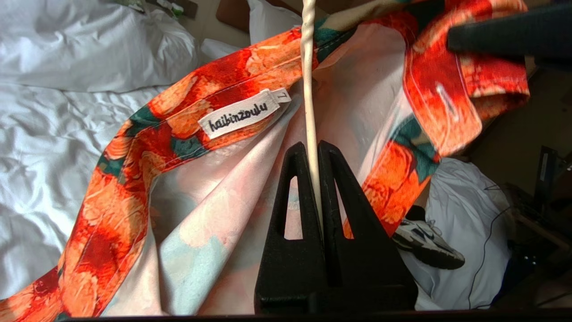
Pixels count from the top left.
[request] What size is the sewn label along its longest edge (mm)?
[reply] End to end, the sewn label spans about 55 millimetres.
[request] Could you tell me the width of the sewn label (mm)?
[reply] A gripper closing on the sewn label needs an opening of about 15 millimetres.
[request] Along the viewing direction, how far away is the sewn label (mm)?
[reply] From the viewpoint of this photo, the sewn label is 167 millimetres away.
